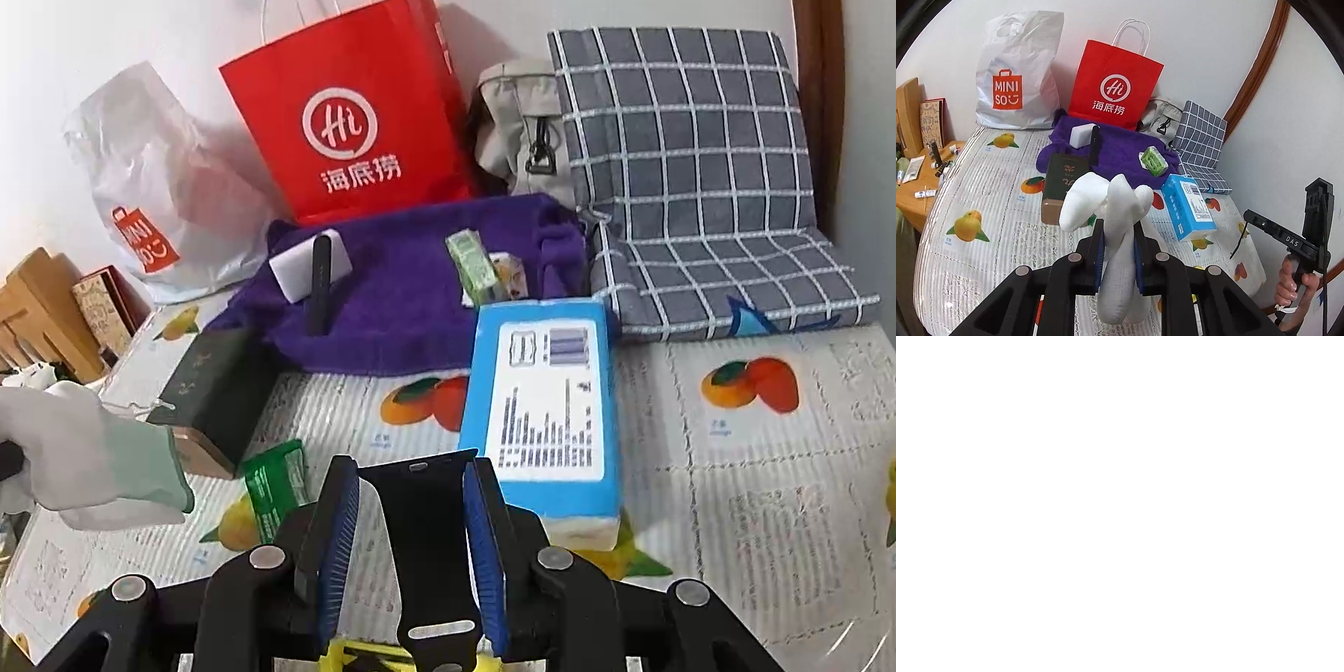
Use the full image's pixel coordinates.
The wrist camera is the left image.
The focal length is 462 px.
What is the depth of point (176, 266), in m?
0.529
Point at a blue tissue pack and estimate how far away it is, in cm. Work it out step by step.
Pixel: (545, 412)
Opposite edges: (460, 429), (616, 418)
Size in pixels = √((616 − 460)² + (429 − 418)²) = 156 px
Actual size ≈ 8.8 cm
Depth = focal length × actual size ÷ size in pixels = 462 × 8.8 ÷ 156 = 26.1 cm
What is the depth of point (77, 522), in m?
0.195
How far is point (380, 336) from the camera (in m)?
0.369
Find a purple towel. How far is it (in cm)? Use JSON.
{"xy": [404, 286], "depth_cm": 46.5}
